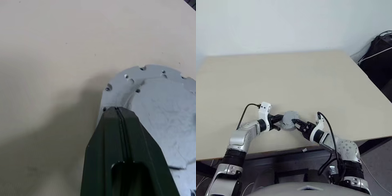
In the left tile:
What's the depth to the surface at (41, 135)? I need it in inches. 4 inches
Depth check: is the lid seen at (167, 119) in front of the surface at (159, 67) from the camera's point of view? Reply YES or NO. YES
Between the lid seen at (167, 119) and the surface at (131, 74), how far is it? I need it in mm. 41 millimeters
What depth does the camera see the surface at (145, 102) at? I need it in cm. 11 centimeters
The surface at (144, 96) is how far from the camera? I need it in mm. 108 millimeters
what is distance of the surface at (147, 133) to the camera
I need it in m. 0.07 meters
